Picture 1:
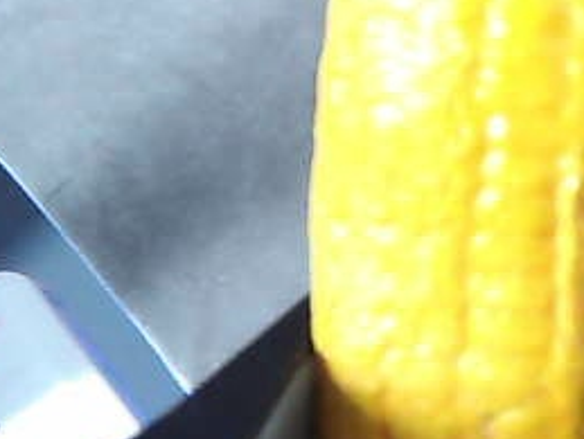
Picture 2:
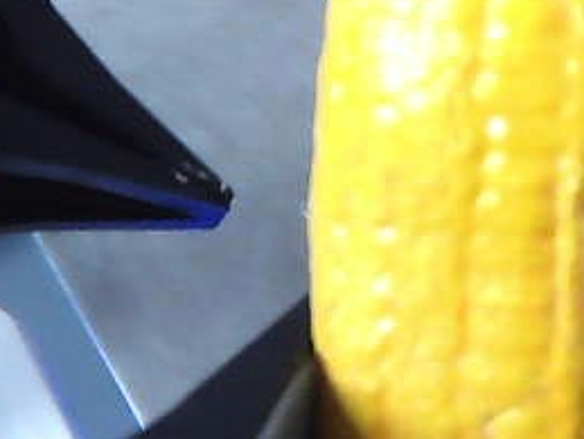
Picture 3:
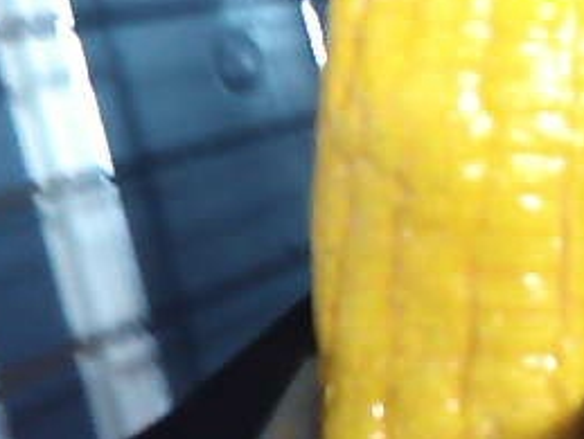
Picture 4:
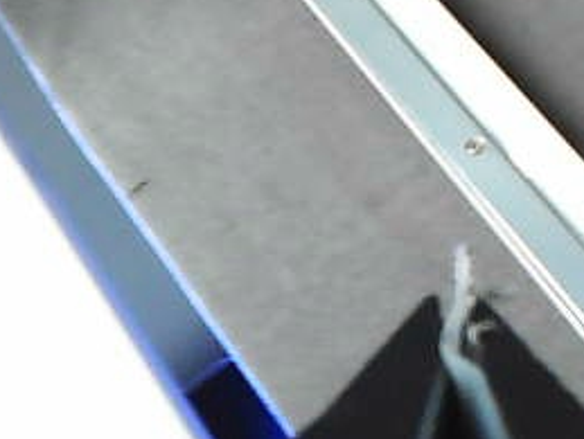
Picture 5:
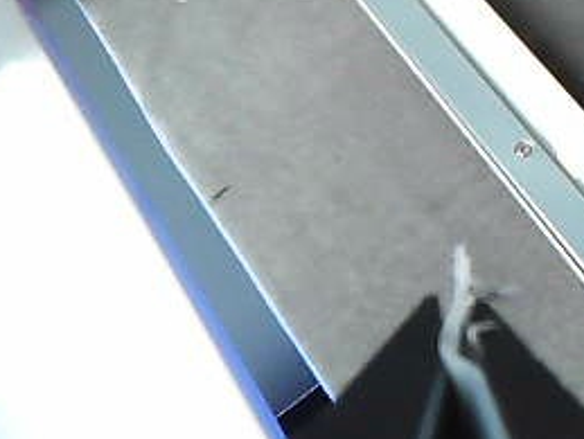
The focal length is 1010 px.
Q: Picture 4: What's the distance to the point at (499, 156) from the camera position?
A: Close to 36.7 cm.
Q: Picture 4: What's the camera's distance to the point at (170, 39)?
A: That's 46.2 cm.
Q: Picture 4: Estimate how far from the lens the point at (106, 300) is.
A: Close to 43.7 cm.
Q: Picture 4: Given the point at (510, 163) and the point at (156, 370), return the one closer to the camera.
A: The point at (510, 163) is closer to the camera.
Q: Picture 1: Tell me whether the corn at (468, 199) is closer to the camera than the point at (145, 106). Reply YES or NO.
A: YES.
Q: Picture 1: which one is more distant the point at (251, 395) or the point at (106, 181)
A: The point at (106, 181) is more distant.
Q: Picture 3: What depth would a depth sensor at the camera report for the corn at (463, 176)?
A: The corn at (463, 176) sits about 9.8 cm away.
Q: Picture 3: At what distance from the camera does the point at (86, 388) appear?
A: 23.0 cm.
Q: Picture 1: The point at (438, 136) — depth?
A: Close to 9.8 cm.
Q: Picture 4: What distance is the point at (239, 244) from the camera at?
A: Close to 42.8 cm.
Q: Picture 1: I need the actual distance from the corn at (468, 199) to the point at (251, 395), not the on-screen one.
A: It comes to 2.9 cm.
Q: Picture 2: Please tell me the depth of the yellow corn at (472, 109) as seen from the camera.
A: Close to 9.6 cm.
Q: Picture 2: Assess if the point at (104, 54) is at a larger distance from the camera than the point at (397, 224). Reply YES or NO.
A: YES.
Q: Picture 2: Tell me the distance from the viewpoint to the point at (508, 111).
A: Approximately 9.6 cm.
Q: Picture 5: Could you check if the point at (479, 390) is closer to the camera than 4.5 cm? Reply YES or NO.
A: NO.
